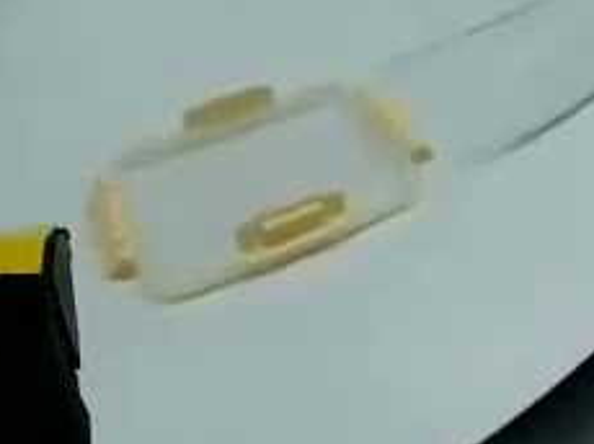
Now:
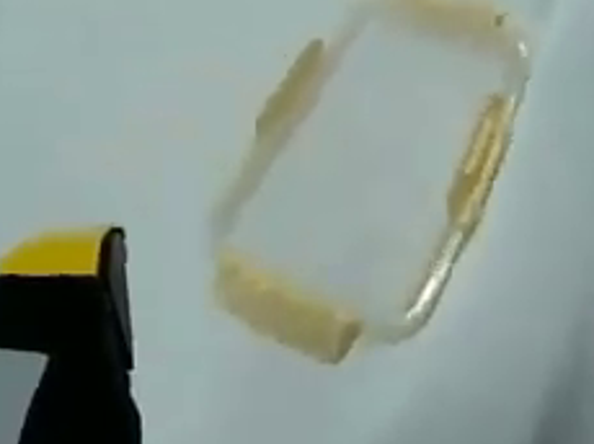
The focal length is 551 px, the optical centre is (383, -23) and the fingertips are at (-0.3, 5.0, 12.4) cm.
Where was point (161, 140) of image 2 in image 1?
[141, 97]
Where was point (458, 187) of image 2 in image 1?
[250, 232]
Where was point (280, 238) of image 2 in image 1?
[145, 190]
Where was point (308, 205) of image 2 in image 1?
[181, 185]
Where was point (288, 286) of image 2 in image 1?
[122, 215]
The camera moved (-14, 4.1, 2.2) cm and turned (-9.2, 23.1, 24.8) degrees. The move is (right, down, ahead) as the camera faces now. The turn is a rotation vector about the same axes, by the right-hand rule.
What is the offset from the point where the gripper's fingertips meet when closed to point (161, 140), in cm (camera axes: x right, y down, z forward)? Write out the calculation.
In image 1: (141, 97)
Lens distortion: significant, but it mostly cancels in the depth
Corrected for the turn = (141, 97) rotated by (9.2, -23.1, -24.8) degrees = (-91, 196)
Shift in x = -91 − 161 = -252 px
Pixels from centre = -91 − 383 = -474 px
Depth = (focal length × move right − pixels from centre × move ahead) / shift = (551 × (-14) − (-474) × 2.2) / (-252) = (-7714 − (-1042.8)) / (-252) = -6671.2 / (-252) = 26.5 cm
Right of the camera ≈ -11.7 cm
Down from the camera ≈ 8.6 cm
From the fingertips = (right, down, depth) − fingertips = (-11.7, 8.6, 26.5) − (-0.3, 5.0, 12.4) = (-11.4, 3.6, 14.1) cm
Is that point where the fingertips would close? no
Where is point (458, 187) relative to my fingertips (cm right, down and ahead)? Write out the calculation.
In image 1: (250, 232)
Lens distortion: significant, but it mostly cancels in the depth
Corrected for the turn = (250, 232) rotated by (9.2, -23.1, -24.8) degrees = (124, 245)
Shift in x = 124 − 458 = -334 px
Pixels from centre = 124 − 383 = -259 px
Depth = (focal length × move right − pixels from centre × move ahead) / shift = (551 × (-14) − (-259) × 2.2) / (-334) = (-7714 − (-569.8)) / (-334) = -7144.2 / (-334) = 21.4 cm
Right of the camera ≈ 3.1 cm
Down from the camera ≈ 8.7 cm
From the fingertips = (right, down, depth) − fingertips = (3.1, 8.7, 21.4) − (-0.3, 5.0, 12.4) = (3.4, 3.7, 9.0) cm
Is that point where the fingertips would close? no
